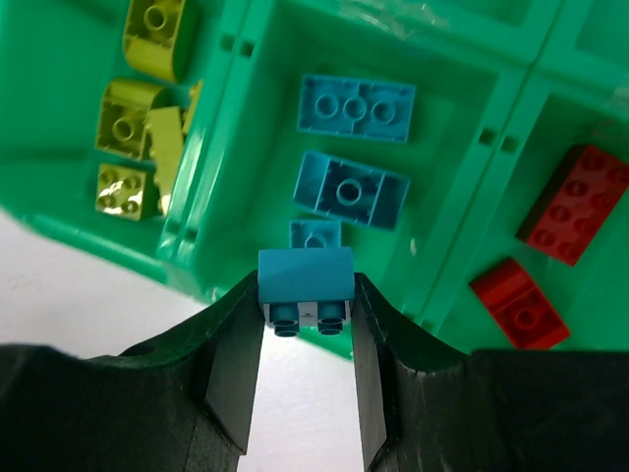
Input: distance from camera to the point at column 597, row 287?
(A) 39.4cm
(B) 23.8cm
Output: B
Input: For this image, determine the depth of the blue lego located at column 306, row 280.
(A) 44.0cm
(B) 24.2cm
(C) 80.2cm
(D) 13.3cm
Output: D
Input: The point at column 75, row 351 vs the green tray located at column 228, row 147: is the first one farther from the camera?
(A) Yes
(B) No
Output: A
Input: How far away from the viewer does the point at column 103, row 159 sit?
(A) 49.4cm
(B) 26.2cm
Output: B
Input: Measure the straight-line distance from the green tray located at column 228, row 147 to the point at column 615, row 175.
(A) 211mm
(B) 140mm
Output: A
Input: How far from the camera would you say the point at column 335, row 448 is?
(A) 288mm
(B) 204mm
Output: A
